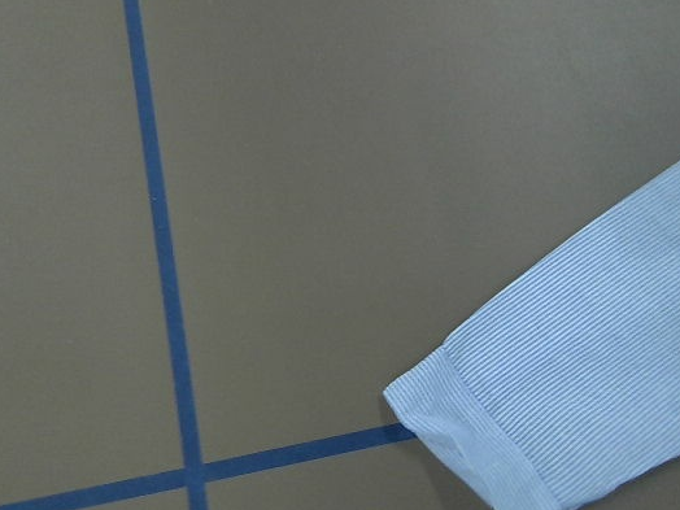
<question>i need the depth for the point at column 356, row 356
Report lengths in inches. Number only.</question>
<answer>13.9</answer>
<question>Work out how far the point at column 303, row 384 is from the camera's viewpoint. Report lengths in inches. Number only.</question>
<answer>13.6</answer>
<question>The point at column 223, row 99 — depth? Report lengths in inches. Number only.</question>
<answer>15.3</answer>
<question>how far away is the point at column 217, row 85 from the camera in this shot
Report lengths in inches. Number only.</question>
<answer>15.4</answer>
